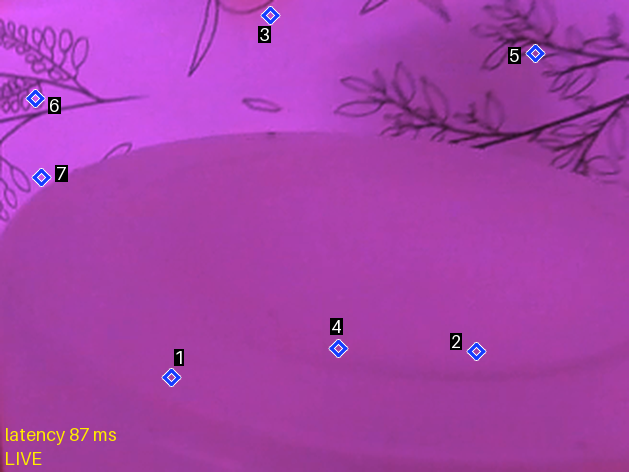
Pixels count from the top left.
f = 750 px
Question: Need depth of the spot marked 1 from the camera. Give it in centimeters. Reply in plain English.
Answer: The camera is separated from the spot marked 1 by 5.0 cm.

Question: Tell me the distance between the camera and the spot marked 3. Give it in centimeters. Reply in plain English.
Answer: The camera sees the spot marked 3 at a depth of 10.7 cm.

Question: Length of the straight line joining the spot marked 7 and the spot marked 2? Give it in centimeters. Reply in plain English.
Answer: The segment joining the spot marked 7 and the spot marked 2 has a length of 9.2 cm.

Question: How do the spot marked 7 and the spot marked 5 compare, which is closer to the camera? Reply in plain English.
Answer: For the spot marked 7 versus the spot marked 5, closer to the camera is the spot marked 5.

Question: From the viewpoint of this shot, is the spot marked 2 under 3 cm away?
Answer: No

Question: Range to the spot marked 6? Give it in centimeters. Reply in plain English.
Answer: Along the camera's viewing axis, the spot marked 6 is 12.2 cm out.

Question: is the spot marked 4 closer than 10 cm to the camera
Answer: Yes

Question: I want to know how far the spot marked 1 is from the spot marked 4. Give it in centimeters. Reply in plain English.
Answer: A string stretched from the spot marked 1 to the spot marked 4 would measure 1.2 cm.

